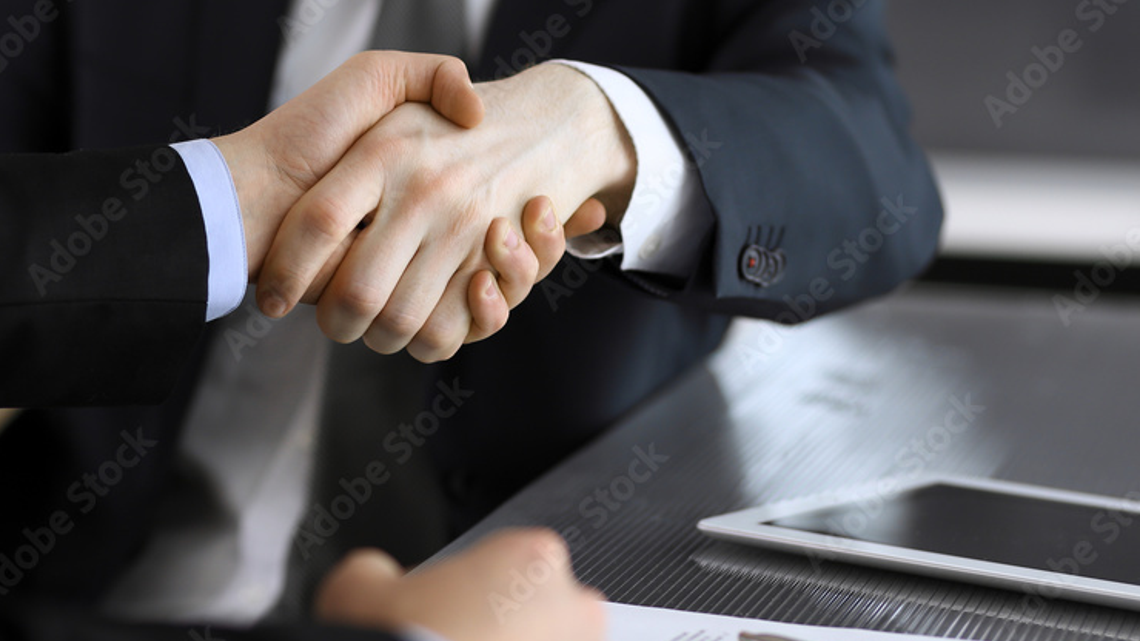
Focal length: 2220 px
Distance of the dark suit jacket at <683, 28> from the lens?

approximately 1.47 meters

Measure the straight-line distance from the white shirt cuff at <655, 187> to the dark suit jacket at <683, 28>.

approximately 0.29 meters

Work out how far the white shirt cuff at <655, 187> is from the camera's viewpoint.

approximately 1.20 meters

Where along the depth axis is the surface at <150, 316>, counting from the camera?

approximately 1.07 meters

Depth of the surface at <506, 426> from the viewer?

approximately 1.39 meters

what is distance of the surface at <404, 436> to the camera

approximately 1.42 meters

